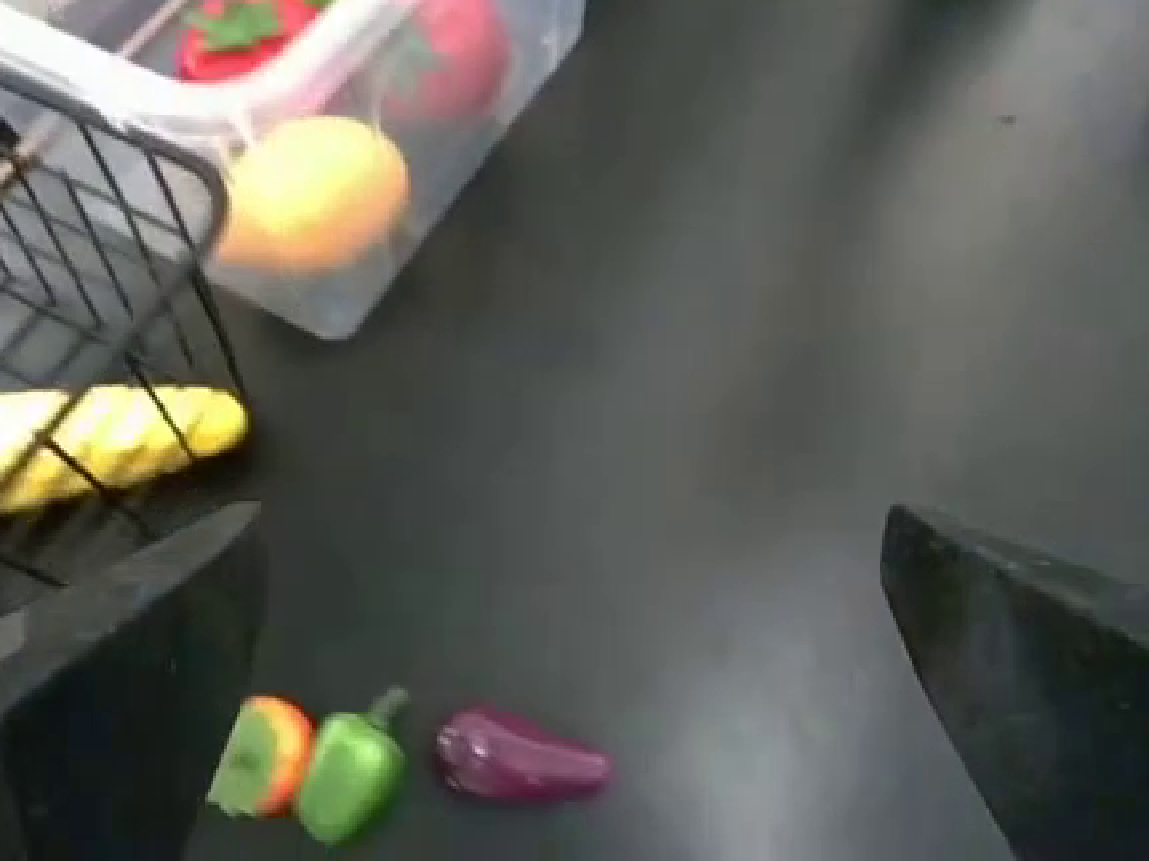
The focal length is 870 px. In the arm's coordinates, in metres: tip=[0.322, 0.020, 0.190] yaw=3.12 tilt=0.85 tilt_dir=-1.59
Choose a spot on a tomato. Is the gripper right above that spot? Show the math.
Tomato: pixel (446, 73)
Spot straight below the gripper: (541, 732)
Offset right in the image ≈ -0.033 m
Offset up in the image ≈ 0.212 m
Image right, in the arm's axes = (cos(yaw), sin(yaw)) = (cos(3.12), sin(3.12)) = (-1.000, 0.022)
Image up, in the arm's axes = (-sin(yaw), cos(yaw)) = (-0.022, -1.000)
Move = offset right * image right + offset up * image up = -0.033 * (-1.000, 0.022) + 0.212 * (-0.022, -1.000) = (0.028, -0.213) m
Target = tip + move = (0.322, 0.020) + (0.028, -0.213) = (0.350, -0.193) m
Distance to move = sqrt(0.028^2 + (-0.213)^2) = 0.215 m
Lined up (within 0.02 m)? 0.215 >= 0.02, so no
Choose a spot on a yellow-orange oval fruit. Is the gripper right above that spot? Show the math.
Yellow-orange oval fruit: pixel (315, 179)
Spot straight below the gripper: (541, 732)
Offset right in the image ≈ -0.070 m
Offset up in the image ≈ 0.152 m
Image right, in the arm's axes = (cos(yaw), sin(yaw)) = (cos(3.12), sin(3.12)) = (-1.000, 0.022)
Image up, in the arm's axes = (-sin(yaw), cos(yaw)) = (-0.022, -1.000)
Move = offset right * image right + offset up * image up = -0.070 * (-1.000, 0.022) + 0.152 * (-0.022, -1.000) = (0.067, -0.154) m
Target = tip + move = (0.322, 0.020) + (0.067, -0.154) = (0.389, -0.134) m
Distance to move = sqrt(0.067^2 + (-0.154)^2) = 0.168 m
Lined up (within 0.02 m)? 0.168 >= 0.02, so no
